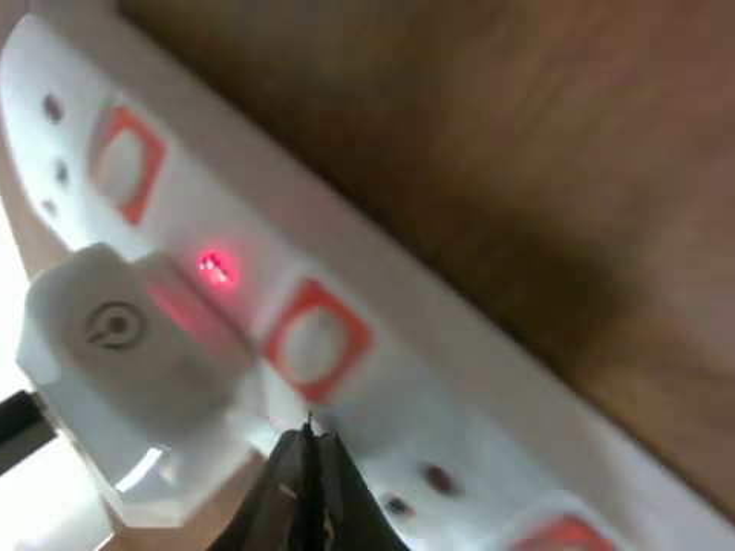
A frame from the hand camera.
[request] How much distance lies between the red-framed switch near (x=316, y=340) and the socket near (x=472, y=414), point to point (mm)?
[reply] ~28 millimetres
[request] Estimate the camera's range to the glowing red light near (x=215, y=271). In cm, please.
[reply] It's 9 centimetres away.
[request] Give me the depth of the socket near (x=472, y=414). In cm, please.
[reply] Looks like 8 centimetres.
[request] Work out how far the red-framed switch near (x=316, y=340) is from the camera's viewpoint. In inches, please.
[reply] The depth is 3 inches.
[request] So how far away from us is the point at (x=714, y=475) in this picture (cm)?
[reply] Close to 8 centimetres.
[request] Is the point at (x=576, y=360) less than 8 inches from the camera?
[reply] yep
